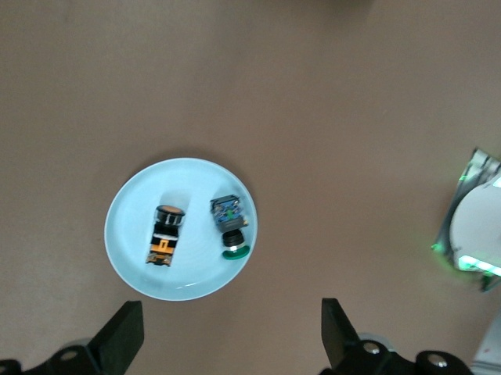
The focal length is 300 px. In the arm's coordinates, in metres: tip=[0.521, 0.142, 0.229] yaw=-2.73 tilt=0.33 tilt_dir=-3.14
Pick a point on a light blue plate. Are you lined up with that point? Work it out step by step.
Light blue plate: pixel (185, 183)
Where the gripper would land: (189, 202)
Offset right in the image ≈ -0.004 m
Offset up in the image ≈ 0.027 m
Image right, in the arm's axes = (cos(yaw), sin(yaw)) = (cos(-2.73), sin(-2.73)) = (-0.916, -0.400)
Image up, in the arm's axes = (-sin(yaw), cos(yaw)) = (0.400, -0.916)
Move = offset right * image right + offset up * image up = -0.004 * (-0.916, -0.400) + 0.027 * (0.400, -0.916) = (0.014, -0.023) m
Goal = tip + move = (0.521, 0.142) + (0.014, -0.023) = (0.535, 0.119) m
Distance to move = sqrt(0.014^2 + (-0.023)^2) = 0.027 m
Lined up (within 0.02 m)? 0.027 >= 0.02, so no
